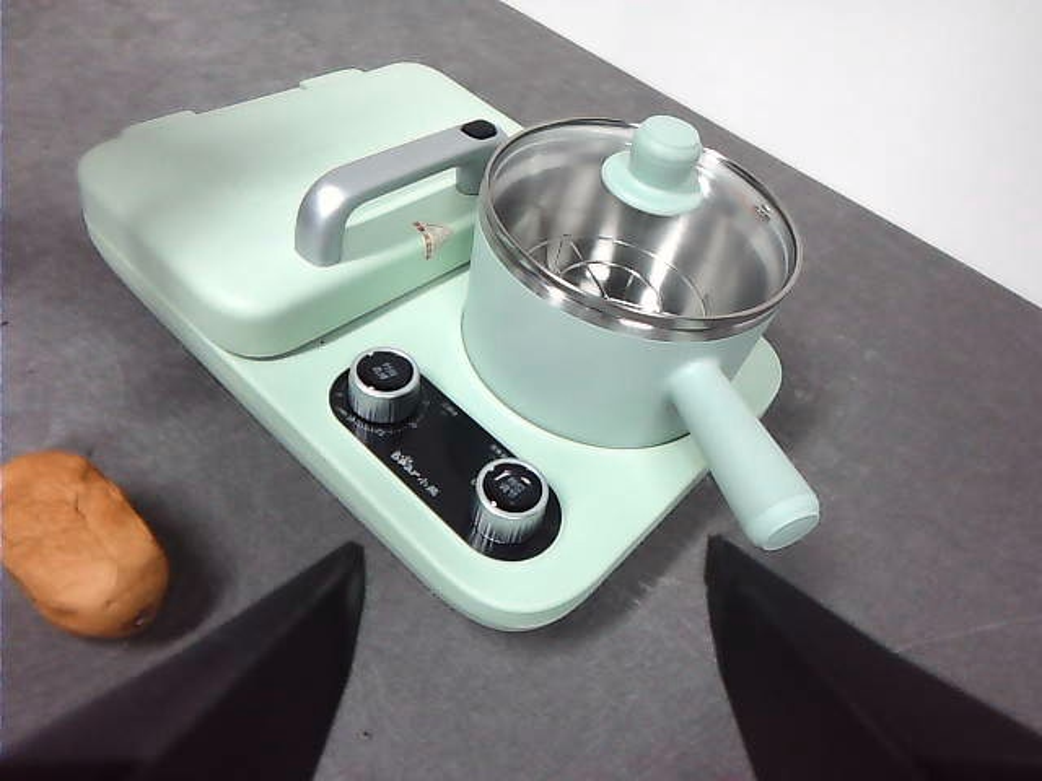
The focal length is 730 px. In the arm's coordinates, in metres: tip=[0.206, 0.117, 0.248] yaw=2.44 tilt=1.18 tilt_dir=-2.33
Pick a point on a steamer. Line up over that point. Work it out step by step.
Steamer: pixel (570, 349)
Where the gripper would land: below the image
Error right in the image ≈ 0.032 m
Error up in the image ≈ 0.179 m
Image right, in the arm's axes = (cos(yaw), sin(yaw)) = (cos(2.44), sin(2.44)) = (-0.764, 0.645)
Image up, in the arm's axes = (-sin(yaw), cos(yaw)) = (-0.645, -0.764)
Move = error right × image right + error up × image up = 0.032 × (-0.764, 0.645) + 0.179 × (-0.645, -0.764) = (-0.140, -0.116) m
Goal = tip + move = (0.206, 0.117) + (-0.140, -0.116) = (0.066, 0.001) m
Distance to move = √((-0.140)² + (-0.116)²) = 0.182 m
Lined up before the move (within 0.02 m)? 0.182 ≥ 0.02, so no
